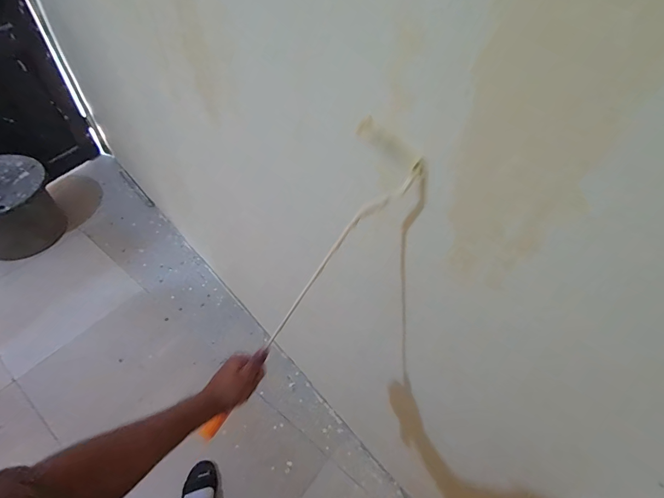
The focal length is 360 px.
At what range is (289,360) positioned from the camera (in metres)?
1.608

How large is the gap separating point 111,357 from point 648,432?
180.3 cm

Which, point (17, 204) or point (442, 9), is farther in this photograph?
point (17, 204)

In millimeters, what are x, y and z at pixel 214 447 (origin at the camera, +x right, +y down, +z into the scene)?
(-431, 734, 1331)

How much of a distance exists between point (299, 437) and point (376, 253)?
800mm

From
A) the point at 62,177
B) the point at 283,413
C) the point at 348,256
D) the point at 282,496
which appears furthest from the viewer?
the point at 62,177

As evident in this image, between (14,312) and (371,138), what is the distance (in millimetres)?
1997

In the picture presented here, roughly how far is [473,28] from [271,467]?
57.00 inches

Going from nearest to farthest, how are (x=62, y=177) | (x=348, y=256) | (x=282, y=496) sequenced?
(x=282, y=496)
(x=348, y=256)
(x=62, y=177)

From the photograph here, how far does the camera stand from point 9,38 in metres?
1.774

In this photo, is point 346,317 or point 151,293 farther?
point 151,293

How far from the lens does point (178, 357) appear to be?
1.639m

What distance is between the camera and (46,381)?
4.876ft

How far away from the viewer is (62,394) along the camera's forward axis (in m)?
1.481

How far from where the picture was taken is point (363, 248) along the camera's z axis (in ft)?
5.240

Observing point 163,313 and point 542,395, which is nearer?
point 542,395

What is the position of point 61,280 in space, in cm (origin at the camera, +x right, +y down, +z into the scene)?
(-137.6, 16.1, 184.6)

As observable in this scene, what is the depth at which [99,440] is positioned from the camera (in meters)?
0.436

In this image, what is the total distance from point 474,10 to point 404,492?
145.7cm

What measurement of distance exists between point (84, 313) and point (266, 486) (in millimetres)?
1166

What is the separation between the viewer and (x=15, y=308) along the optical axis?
5.639 ft

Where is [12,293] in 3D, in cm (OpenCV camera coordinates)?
(-155.5, 21.8, 176.7)

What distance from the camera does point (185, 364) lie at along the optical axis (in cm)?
162.4
